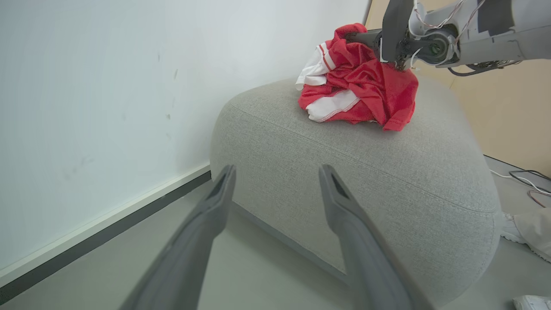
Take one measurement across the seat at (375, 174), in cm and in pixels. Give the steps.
Actual size: about 50.1 cm
Edges: (215, 125), (501, 213)
Size in pixels = sqrt((501 - 215)^2 + (213 - 125)^2) = 299 px
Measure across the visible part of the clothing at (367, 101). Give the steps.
Actual size: about 20.4 cm
Edges: (315, 51), (398, 131)
Size in pixels = sqrt((398 - 315)^2 + (131 - 51)^2) = 115 px
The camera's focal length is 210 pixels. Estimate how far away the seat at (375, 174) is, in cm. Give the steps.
Depth = focal length * actual size / size in pixels = 210 * 50.1 / 299 = 35.2 cm
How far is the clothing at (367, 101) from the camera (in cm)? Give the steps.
Depth = focal length * actual size / size in pixels = 210 * 20.4 / 115 = 37.3 cm
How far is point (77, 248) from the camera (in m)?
0.419
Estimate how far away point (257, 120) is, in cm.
40.2
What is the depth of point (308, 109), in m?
0.370
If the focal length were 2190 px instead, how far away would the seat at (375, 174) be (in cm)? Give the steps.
Depth = focal length * actual size / size in pixels = 2190 * 50.1 / 299 = 367.0 cm
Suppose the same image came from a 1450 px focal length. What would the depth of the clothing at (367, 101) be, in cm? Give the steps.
Depth = focal length * actual size / size in pixels = 1450 * 20.4 / 115 = 257.2 cm
